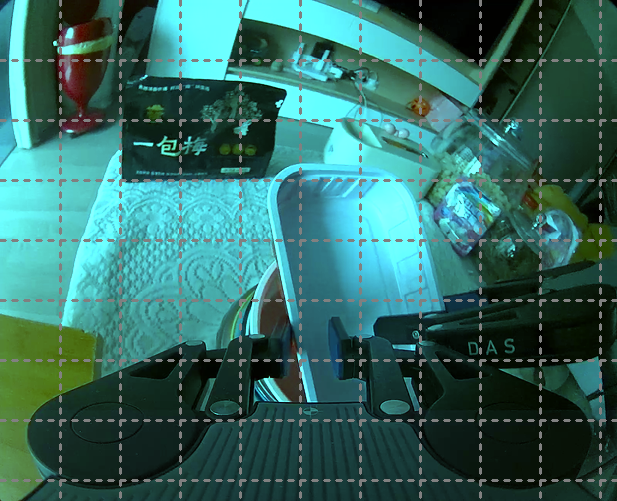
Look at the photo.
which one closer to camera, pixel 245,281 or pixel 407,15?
pixel 245,281
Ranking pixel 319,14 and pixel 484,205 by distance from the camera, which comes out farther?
pixel 319,14
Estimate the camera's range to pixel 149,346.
approximately 245 mm
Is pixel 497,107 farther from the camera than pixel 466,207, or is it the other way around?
pixel 497,107
